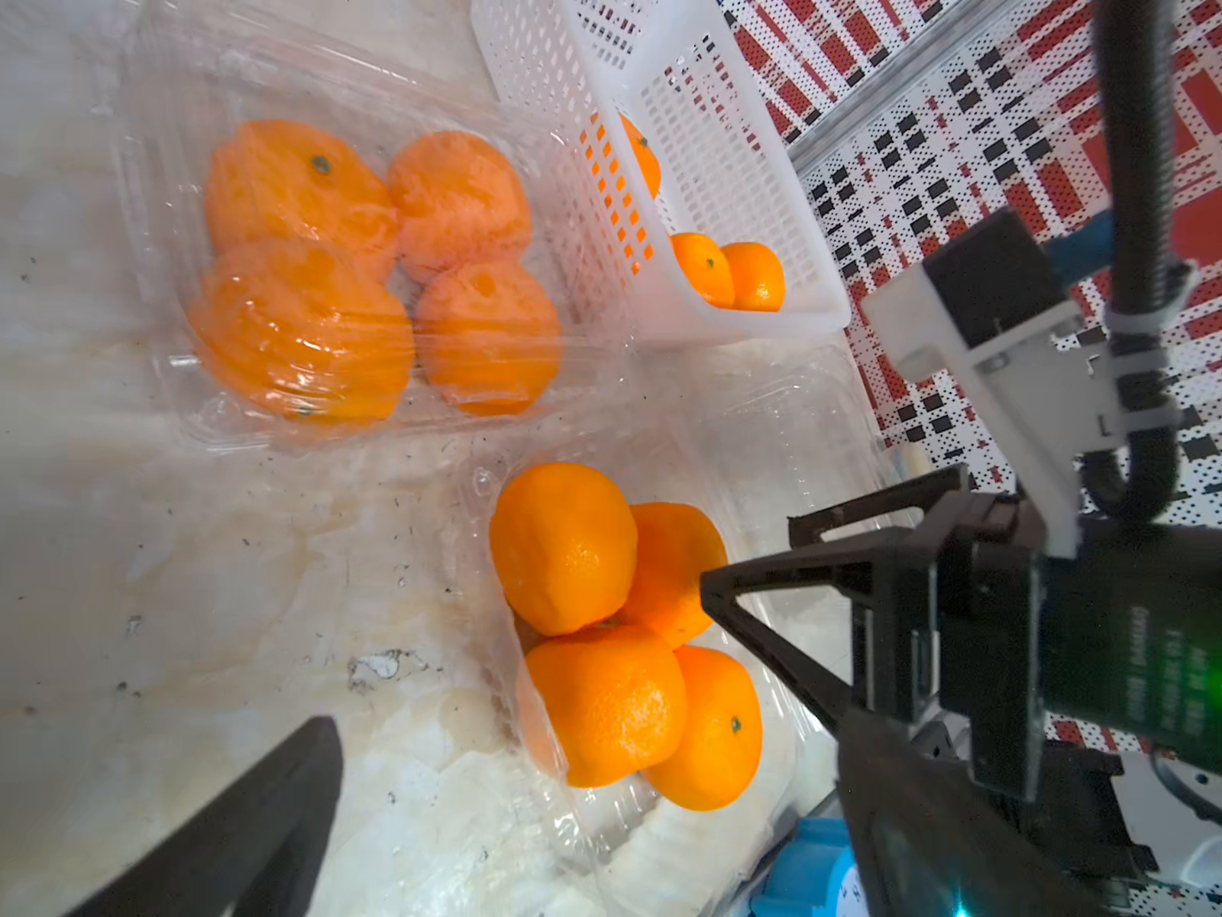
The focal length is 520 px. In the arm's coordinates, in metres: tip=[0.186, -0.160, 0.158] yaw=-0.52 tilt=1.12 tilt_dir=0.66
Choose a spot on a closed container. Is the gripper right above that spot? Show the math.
Closed container: pixel (160, 238)
Spot straight below the gripper: (349, 755)
Error right in the image ~ -0.116 m
Error up in the image ~ 0.175 m
Image right, in the arm's axes = (cos(yaw), sin(yaw)) = (cos(-0.52), sin(-0.52)) = (0.868, -0.497)
Image up, in the arm's axes = (-sin(yaw), cos(yaw)) = (0.497, 0.868)
Move = error right * image right + error up * image up = -0.116 * (0.868, -0.497) + 0.175 * (0.497, 0.868) = (-0.014, 0.210) m
Goal = tip + move = (0.186, -0.160) + (-0.014, 0.210) = (0.172, 0.050) m
Length of the move = sqrt((-0.014)**2 + 0.210**2) = 0.210 m
Lined up (within 0.02 m)? 0.210 >= 0.02, so no
